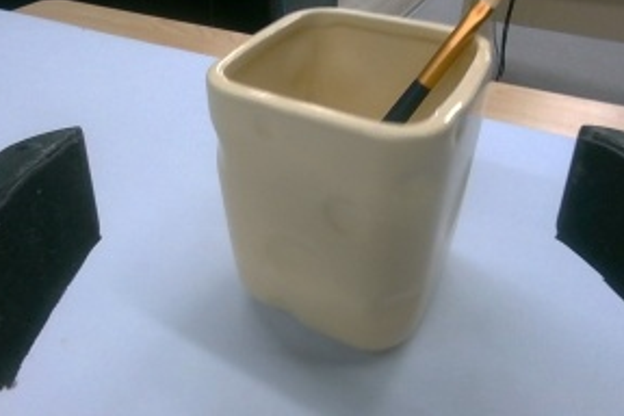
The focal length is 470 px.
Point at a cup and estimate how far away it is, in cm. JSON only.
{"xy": [352, 189], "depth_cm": 14.6}
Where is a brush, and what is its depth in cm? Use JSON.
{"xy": [440, 59], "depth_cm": 17.5}
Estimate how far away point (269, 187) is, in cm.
16.5
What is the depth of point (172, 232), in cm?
25.3
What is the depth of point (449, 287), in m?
0.22
